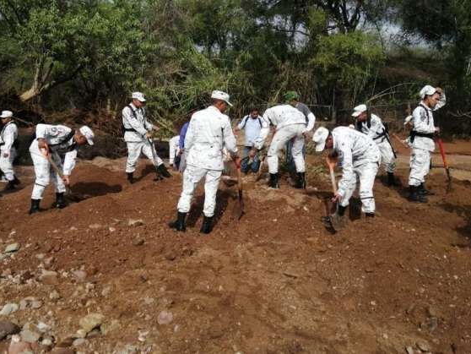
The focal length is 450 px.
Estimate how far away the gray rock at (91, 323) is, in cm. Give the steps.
Opposite edges: (80, 328), (103, 315)
True span: about 21.5 cm
Apparent span = sqrt((103 - 80)^2 + (328 - 315)^2) = 26 px
Distance = focal length * true span / apparent span = 450 * 21.5 / 26 = 372.1 cm
